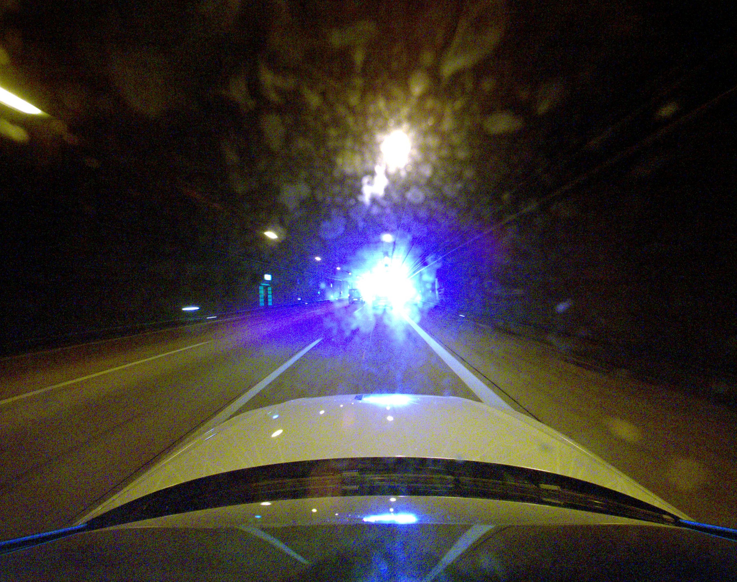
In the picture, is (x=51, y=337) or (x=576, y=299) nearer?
(x=576, y=299)

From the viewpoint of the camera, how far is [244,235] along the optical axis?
1592 centimetres

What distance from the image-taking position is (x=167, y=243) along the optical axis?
46.4 feet

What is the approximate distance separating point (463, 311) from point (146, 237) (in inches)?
688

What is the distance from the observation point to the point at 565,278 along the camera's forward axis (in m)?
7.85

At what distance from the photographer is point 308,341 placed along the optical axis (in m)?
8.61

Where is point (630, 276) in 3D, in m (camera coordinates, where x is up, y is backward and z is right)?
(0.26, -5.77, 5.38)

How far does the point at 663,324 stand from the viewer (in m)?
5.16

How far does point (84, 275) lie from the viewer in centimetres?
1019

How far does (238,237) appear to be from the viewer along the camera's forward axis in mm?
16123

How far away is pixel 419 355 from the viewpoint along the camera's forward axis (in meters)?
6.63

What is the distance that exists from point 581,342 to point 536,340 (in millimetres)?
1021

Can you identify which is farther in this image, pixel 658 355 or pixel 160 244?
pixel 160 244

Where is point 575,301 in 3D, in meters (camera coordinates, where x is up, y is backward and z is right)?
(-0.32, -7.49, 5.48)

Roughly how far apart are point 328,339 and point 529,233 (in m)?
7.73

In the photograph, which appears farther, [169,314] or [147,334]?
[169,314]

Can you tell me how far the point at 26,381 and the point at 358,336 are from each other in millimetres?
7351

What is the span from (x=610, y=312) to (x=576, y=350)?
1.15 meters

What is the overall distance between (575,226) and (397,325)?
7.48m

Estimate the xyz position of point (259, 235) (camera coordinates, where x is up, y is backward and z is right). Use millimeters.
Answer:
(3072, -15938, -6588)

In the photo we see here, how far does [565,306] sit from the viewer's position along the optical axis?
25.9ft

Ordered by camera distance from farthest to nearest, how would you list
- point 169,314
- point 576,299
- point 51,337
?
point 169,314
point 51,337
point 576,299

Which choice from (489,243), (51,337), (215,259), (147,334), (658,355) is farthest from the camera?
(215,259)
